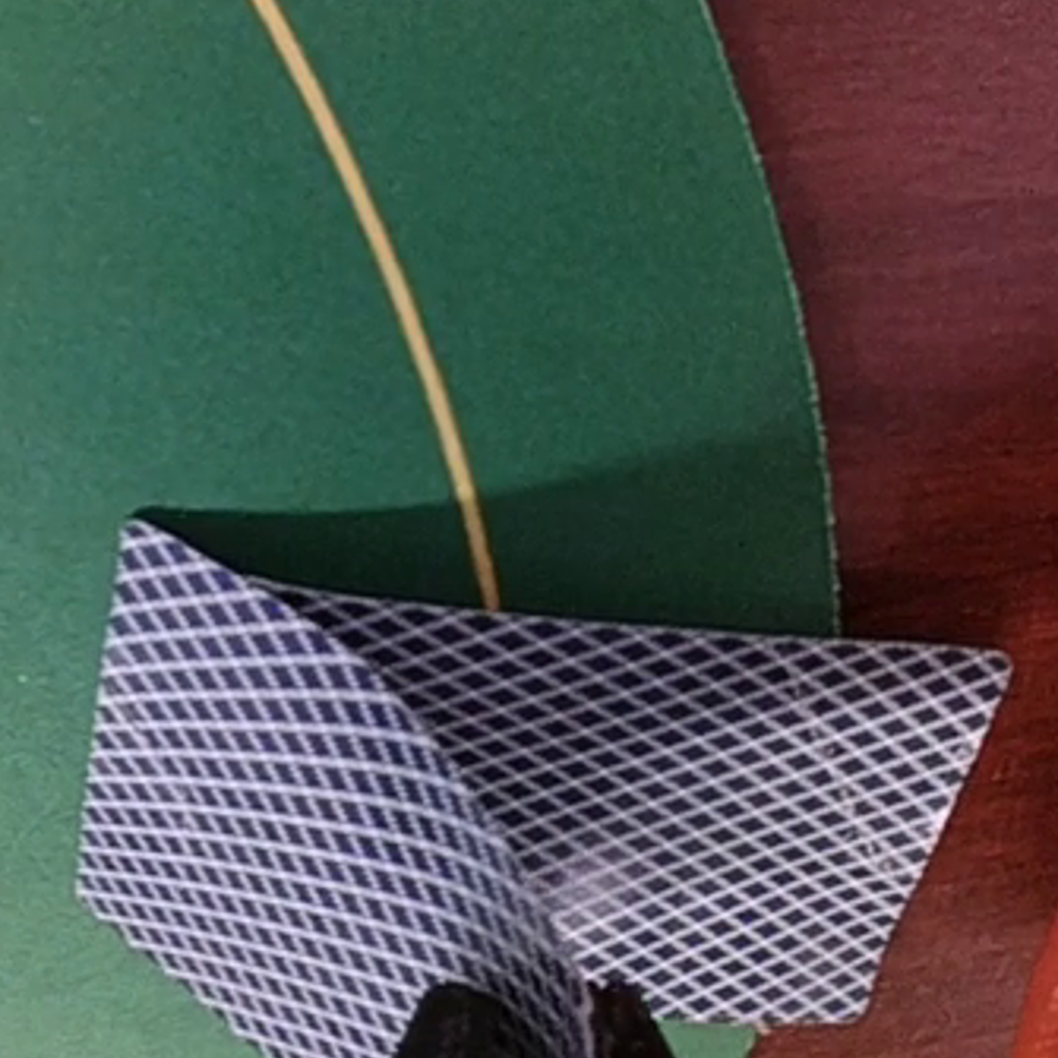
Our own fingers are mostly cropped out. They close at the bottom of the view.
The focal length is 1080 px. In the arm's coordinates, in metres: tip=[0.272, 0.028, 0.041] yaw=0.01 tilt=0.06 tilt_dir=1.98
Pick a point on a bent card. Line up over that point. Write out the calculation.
Bent card: at (279, 778)
Where the gripper would land: (530, 1028)
Gap right in the picture ≈ -0.026 m
Gap up in the picture ≈ 0.015 m
Picture right, in the arm's axes = (cos(yaw), sin(yaw)) = (cos(0.01), sin(0.01)) = (1.000, 0.010)
Picture up, in the arm's axes = (-sin(yaw), cos(yaw)) = (-0.010, 1.000)
Move = gap right * picture right + gap up * picture up = -0.026 * (1.000, 0.010) + 0.015 * (-0.010, 1.000) = (-0.026, 0.015) m
Target = tip + move = (0.272, 0.028) + (-0.026, 0.015) = (0.246, 0.043) m
Distance to move = sqrt((-0.026)^2 + 0.015^2) = 0.030 m
Lined up to begin with (within 0.02 m)? 0.030 >= 0.02, so no
